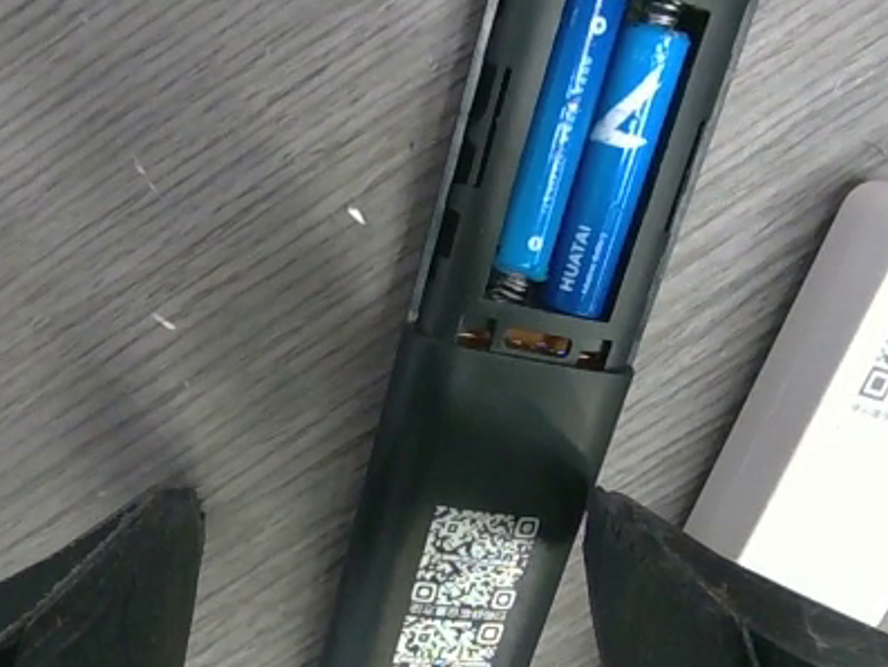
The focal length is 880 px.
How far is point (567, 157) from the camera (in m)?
0.129
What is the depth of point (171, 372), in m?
0.142
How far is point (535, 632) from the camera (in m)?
0.160
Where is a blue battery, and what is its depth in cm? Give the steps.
Pixel: (649, 57)
Edge pixels: (569, 315), (667, 1)
Size in pixels = √((667 − 569)² + (315 − 1)²) = 329 px
Real size ≈ 4.7 cm
Depth = focal length × real size ÷ size in pixels = 880 × 4.7 ÷ 329 = 12.6 cm
